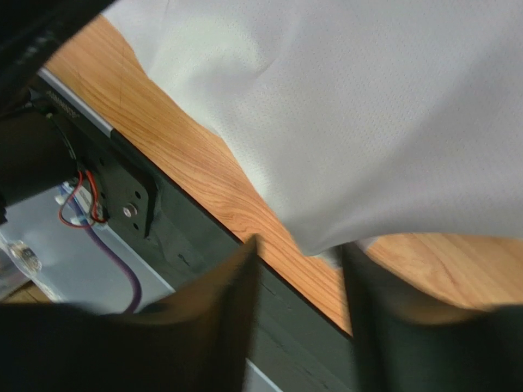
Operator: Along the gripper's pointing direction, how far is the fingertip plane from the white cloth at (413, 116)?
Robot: 1.7 cm.
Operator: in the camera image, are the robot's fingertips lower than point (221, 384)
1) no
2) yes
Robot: 1
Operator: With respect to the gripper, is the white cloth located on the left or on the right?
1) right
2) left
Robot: 1
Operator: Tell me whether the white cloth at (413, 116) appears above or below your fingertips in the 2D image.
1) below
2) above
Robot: 2
